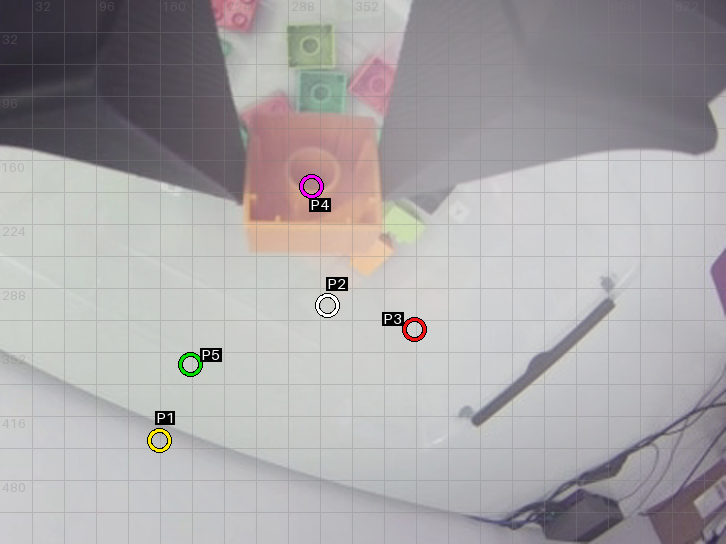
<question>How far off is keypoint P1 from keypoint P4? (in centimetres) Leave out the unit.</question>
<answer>46.4</answer>
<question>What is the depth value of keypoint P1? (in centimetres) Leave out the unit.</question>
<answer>44.9</answer>
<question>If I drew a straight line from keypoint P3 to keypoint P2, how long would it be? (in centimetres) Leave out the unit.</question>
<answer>6.7</answer>
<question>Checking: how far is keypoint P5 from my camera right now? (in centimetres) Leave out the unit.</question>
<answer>41.2</answer>
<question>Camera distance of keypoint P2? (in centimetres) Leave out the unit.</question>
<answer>27.9</answer>
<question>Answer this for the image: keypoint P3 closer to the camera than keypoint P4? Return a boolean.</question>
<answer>False</answer>
